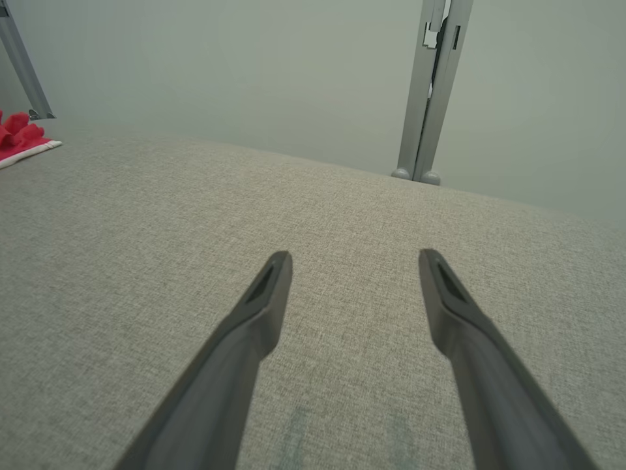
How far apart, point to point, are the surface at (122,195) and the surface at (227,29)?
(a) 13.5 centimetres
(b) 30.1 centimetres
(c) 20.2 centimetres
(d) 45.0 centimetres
d
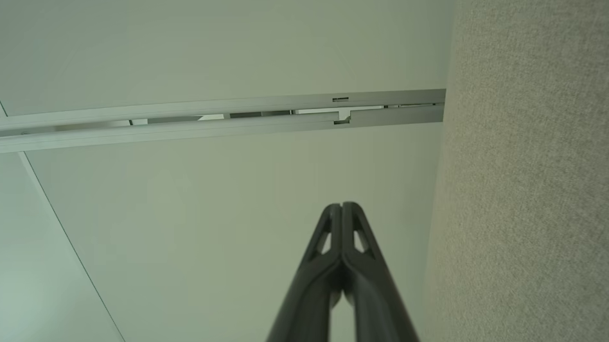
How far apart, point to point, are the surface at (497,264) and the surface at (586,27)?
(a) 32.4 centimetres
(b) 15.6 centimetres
b
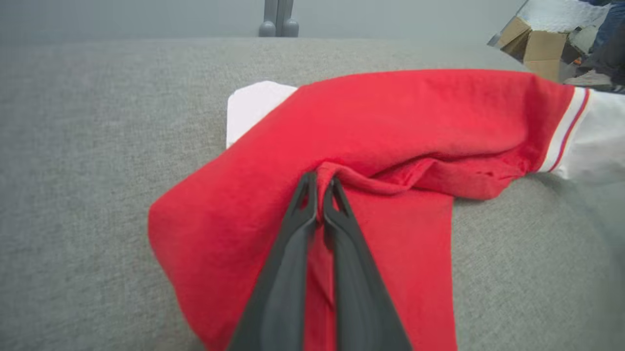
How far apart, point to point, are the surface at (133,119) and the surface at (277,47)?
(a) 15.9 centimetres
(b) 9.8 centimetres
a
